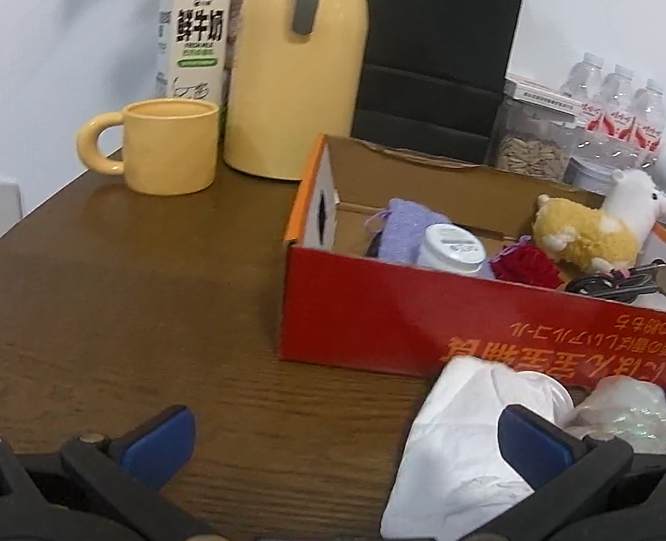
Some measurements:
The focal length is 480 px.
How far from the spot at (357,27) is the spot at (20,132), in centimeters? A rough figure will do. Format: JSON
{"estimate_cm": 68}
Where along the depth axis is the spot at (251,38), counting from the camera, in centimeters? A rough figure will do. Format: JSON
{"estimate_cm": 44}
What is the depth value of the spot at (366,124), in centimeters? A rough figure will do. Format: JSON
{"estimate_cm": 60}
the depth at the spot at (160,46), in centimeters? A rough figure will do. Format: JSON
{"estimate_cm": 52}
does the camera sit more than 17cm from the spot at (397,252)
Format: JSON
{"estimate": true}
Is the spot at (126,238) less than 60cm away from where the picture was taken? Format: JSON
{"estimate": true}
